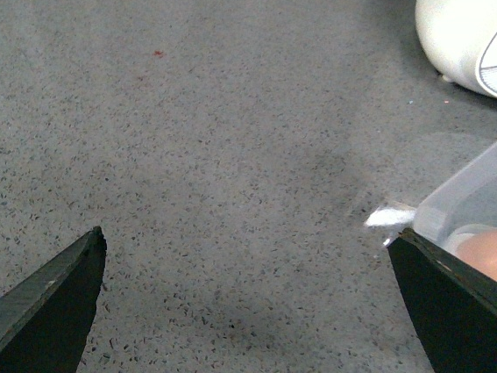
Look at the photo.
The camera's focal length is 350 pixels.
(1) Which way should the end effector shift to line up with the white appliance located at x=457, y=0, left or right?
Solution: right
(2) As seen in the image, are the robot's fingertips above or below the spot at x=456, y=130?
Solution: below
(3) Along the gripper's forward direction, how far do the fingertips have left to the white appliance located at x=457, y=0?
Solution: approx. 26.6 cm
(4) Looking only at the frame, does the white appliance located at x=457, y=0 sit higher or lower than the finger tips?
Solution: higher
